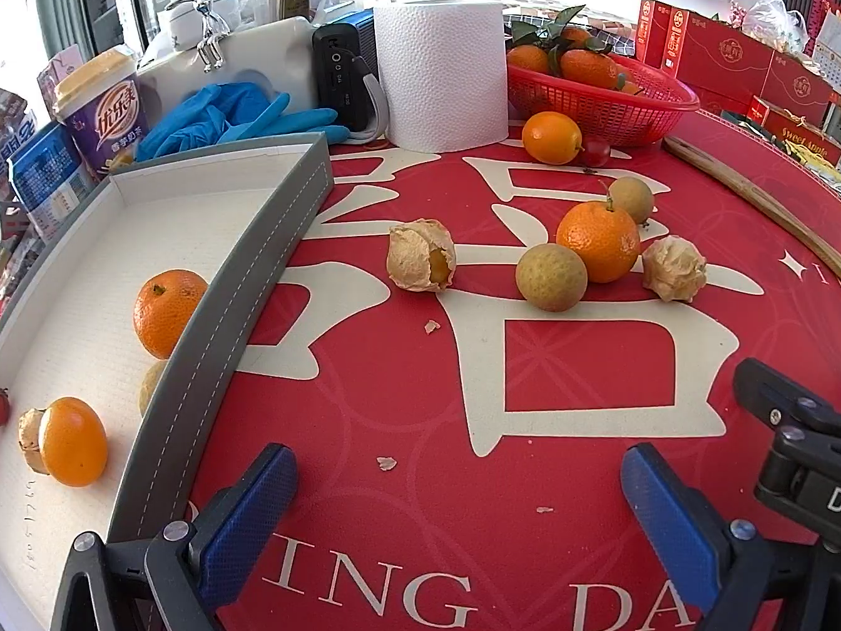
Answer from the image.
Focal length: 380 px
Prompt: Would a person carrying the papery-husked physalis located at (421,256) over to the stemmed mandarin located at (599,240) have to move it toward the right or the left side of the photo?
Response: right

Prompt: With the white paper towel roll located at (443,74) as the goal, is the required motion of the orange mandarin located at (168,312) to the left or to the right in the image?
Response: right

Prompt: in the picture, is the orange mandarin located at (168,312) down or up relative to the white paper towel roll located at (443,74)?
Response: down

Prompt: Seen from the camera, does the white paper towel roll located at (443,74) appear closer or farther than the orange mandarin located at (168,312)?
Response: farther

Prompt: Can you confirm whether the papery-husked physalis located at (421,256) is narrower than 10 millimeters? True or false?
Response: false

